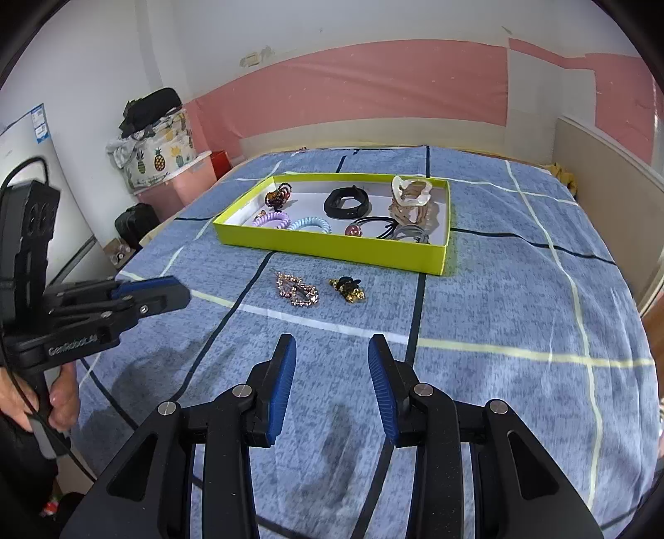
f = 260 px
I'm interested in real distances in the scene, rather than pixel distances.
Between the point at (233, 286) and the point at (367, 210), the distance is 18.3 cm.
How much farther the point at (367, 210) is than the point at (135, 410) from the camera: 15.7 cm.
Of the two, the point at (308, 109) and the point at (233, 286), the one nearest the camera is the point at (233, 286).
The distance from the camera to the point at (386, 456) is 12.2 cm.
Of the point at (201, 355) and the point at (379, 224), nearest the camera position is the point at (201, 355).
